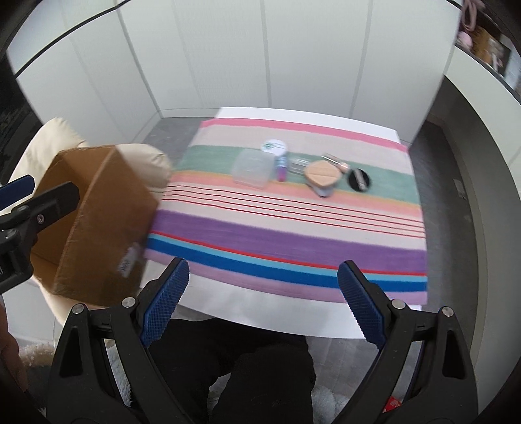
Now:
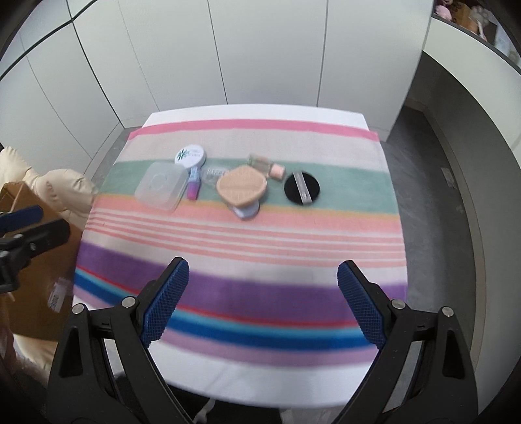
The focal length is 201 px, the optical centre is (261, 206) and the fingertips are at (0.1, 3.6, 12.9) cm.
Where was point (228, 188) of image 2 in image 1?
[315, 174]
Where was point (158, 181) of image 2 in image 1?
[252, 164]
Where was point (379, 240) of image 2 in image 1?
[408, 220]
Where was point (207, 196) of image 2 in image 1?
[291, 179]
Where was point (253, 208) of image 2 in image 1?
[329, 190]
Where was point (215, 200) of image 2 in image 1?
[299, 182]
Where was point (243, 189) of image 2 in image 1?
[326, 176]
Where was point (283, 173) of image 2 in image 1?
[347, 168]
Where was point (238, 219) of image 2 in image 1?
[318, 197]
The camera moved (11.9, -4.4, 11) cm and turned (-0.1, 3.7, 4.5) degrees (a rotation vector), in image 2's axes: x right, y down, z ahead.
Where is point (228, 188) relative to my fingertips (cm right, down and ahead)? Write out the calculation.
Match in image 1: (315, 174)
Lens distortion: small
With the camera's turn undone = (315, 174) rotated by (0.1, -3.7, -4.5) degrees = (299, 171)
Shift in x = 299 - 228 = 71 px
Pixels from centre = 299 - 261 = 38 px
Depth = (focal length · move right - pixels from centre · move ahead) / shift = (201 · 11.9 - 38 · 11) / 71 = (2391.9 - 418) / 71 = 1973.9 / 71 = 27.8 cm
Right of the camera ≈ -4.7 cm
Down from the camera ≈ -2.5 cm
Offset = (right, down, depth) - fingertips = (-4.7, -2.5, 27.8) - (0.1, 3.6, 12.9) = (-4.8, -6.1, 14.9) cm
Between the fingers? no
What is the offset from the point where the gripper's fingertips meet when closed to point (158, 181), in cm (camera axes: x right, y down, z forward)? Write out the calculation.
Match in image 1: (252, 164)
Lens distortion: too large to triangulate
Depth ≈ 29.9 cm
Right of the camera ≈ -17.1 cm
Down from the camera ≈ -4.1 cm
Offset = (right, down, depth) - fingertips = (-17.1, -4.1, 29.9) - (0.1, 3.6, 12.9) = (-17.2, -7.7, 17.0) cm
Between the fingers? no
